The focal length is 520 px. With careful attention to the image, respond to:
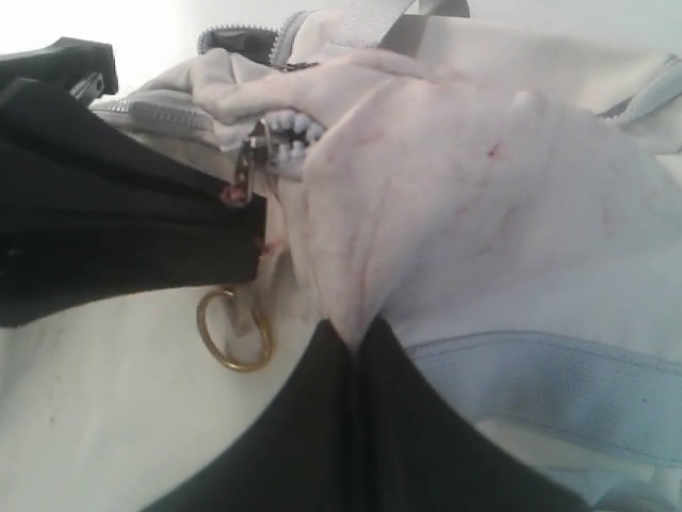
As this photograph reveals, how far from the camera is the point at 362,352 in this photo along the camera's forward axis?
3.97 inches

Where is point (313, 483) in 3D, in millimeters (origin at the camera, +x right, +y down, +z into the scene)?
(-3, 29, 61)

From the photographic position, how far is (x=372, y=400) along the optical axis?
8.5cm

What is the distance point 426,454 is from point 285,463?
0.018 meters

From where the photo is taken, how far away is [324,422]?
0.077 m

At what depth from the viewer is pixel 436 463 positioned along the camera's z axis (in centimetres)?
6.5

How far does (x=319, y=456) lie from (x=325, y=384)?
2.0cm

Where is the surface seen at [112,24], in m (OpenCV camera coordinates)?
(-0.191, -0.176, 0.446)

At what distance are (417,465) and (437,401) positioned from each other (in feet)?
0.062

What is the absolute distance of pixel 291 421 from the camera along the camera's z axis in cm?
7.8

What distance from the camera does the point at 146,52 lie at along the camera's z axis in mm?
422

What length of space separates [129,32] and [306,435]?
445 mm

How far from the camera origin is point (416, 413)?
3.09 inches

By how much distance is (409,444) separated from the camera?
7.0cm

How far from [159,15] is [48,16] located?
12.5cm

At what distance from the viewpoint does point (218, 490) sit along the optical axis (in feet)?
0.199

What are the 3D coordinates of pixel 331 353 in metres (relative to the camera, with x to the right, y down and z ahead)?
(-0.001, 0.023, 0.099)
